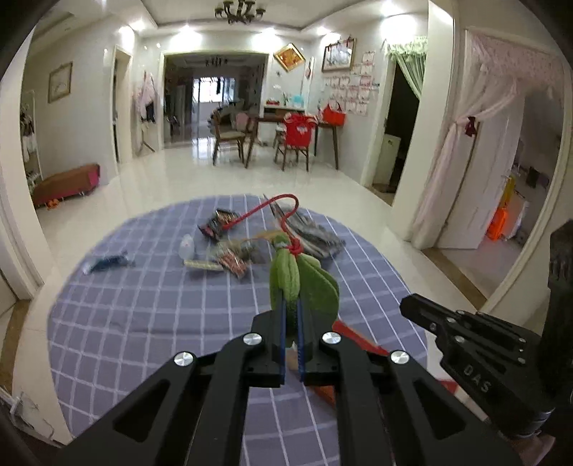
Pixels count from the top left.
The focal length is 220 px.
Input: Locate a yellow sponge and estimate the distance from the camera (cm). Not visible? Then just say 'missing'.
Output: missing
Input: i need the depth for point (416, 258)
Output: 160 cm
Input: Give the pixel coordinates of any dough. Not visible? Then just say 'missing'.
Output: missing
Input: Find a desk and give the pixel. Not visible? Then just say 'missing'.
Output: (143, 315)
